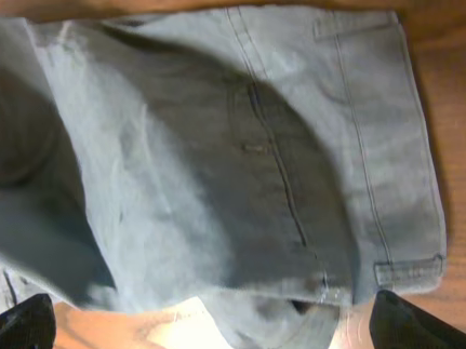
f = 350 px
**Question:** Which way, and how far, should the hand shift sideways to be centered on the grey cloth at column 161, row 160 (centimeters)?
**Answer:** Close to 2.5 cm left.

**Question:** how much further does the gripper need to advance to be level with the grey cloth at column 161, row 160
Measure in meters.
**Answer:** 0.100 m from the fingertips.

